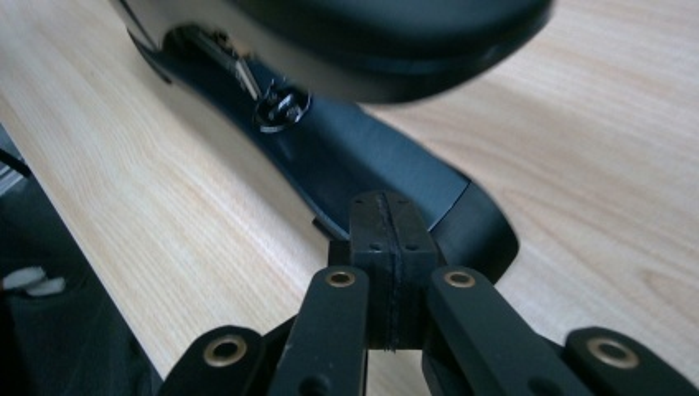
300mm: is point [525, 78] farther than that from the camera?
no
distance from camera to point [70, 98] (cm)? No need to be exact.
22cm
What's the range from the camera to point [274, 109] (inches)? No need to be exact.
6in
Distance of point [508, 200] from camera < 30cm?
yes
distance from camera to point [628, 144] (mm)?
136mm
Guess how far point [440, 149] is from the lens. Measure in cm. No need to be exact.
15cm
